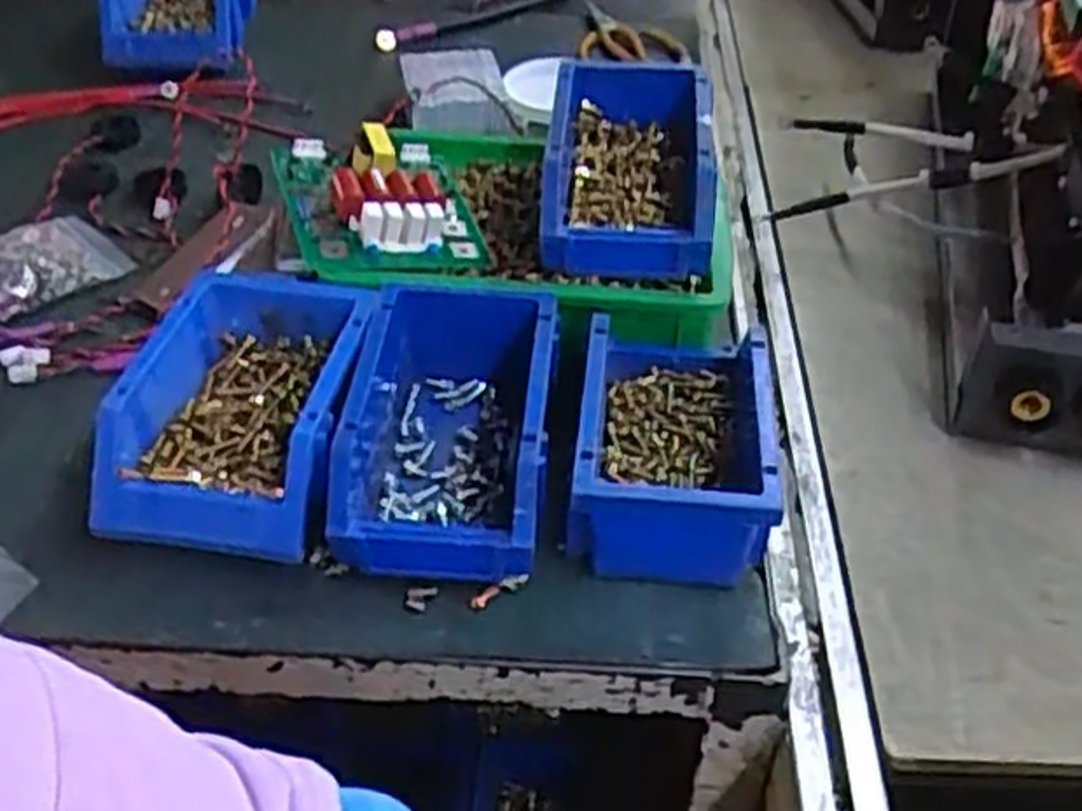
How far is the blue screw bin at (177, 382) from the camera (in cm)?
57.9
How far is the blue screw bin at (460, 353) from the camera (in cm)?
58.0
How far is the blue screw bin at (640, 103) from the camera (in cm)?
68.5
